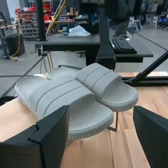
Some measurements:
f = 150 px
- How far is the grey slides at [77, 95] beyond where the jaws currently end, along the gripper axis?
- 0.14m.
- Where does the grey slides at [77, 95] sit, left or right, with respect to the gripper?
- Left.
